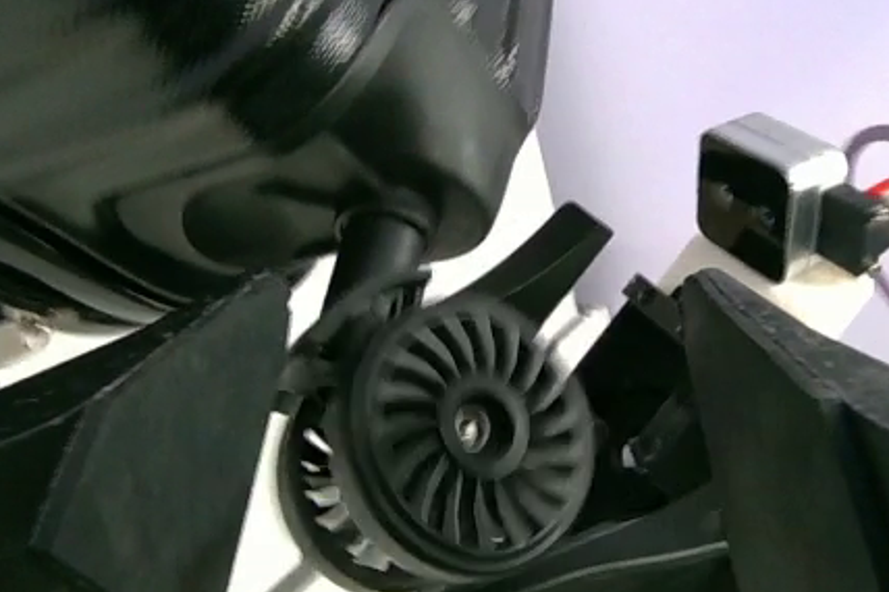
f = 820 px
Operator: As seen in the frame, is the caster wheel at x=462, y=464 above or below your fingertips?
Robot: below
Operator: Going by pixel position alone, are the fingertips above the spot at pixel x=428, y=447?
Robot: yes
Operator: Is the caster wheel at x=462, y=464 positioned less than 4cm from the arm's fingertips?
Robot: no
